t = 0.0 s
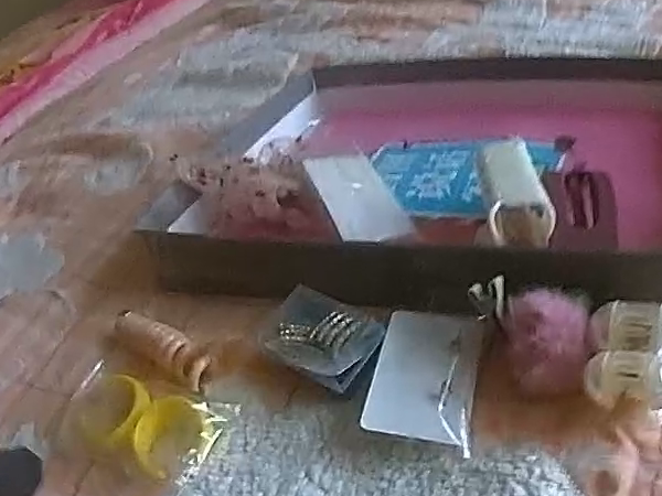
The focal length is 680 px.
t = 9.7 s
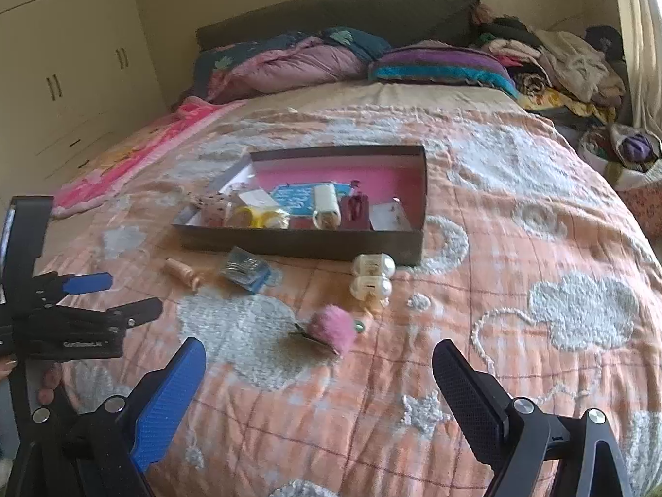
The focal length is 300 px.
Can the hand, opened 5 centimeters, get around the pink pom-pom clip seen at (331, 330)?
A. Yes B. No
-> A. Yes
